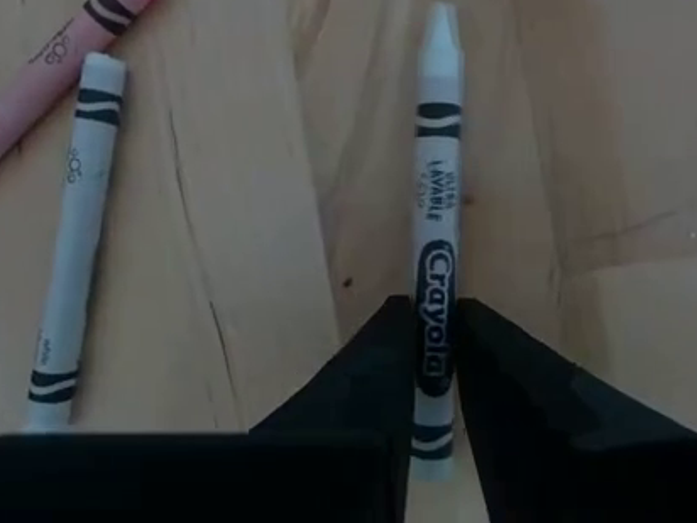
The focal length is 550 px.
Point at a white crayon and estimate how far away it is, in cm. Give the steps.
Pixel: (433, 168)
Opposite edges: (432, 476), (441, 2)
Apparent size = √((441 − 432)² + (476 − 2)²) = 474 px
Physical size ≈ 9.5 cm
Depth = focal length × physical size / apparent size = 550 × 9.5 / 474 = 11.0 cm
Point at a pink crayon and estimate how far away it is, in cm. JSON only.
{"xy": [27, 83], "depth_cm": 12.0}
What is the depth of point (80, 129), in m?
0.116
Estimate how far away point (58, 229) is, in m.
0.119
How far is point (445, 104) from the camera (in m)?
0.109
